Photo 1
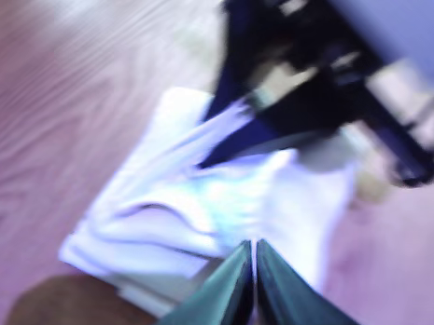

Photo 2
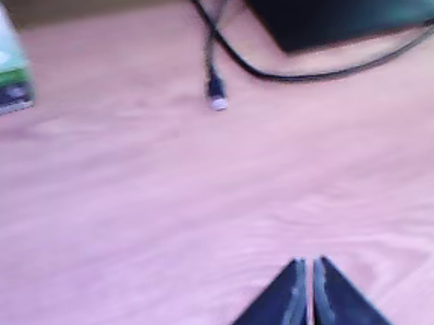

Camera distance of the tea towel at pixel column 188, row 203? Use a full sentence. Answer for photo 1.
The z-distance from the camera to the tea towel at pixel column 188, row 203 is 21.6 cm.
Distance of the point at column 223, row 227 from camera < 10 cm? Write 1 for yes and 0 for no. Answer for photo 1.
0
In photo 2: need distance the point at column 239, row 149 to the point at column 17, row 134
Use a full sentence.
As the crow flies, the point at column 239, row 149 to the point at column 17, row 134 is 12.6 cm.
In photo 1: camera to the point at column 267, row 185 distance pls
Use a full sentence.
The range from the camera to the point at column 267, row 185 is 22.7 cm.
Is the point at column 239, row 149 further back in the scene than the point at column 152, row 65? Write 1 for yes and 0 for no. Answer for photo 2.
0
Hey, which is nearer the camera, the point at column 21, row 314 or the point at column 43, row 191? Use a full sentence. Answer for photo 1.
Depth-wise, of the point at column 21, row 314 and the point at column 43, row 191, the nearer is the point at column 21, row 314.
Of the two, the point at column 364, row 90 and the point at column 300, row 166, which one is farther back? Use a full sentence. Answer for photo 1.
Depth comparison of the point at column 364, row 90 and the point at column 300, row 166: the farther is the point at column 300, row 166.
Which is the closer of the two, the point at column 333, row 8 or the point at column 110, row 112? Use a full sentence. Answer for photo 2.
Between the point at column 333, row 8 and the point at column 110, row 112, the one more in the foreground is the point at column 110, row 112.
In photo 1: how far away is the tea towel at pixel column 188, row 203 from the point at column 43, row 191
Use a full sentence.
The real-world distance between the point at column 43, row 191 and the tea towel at pixel column 188, row 203 is approximately 8.6 cm.
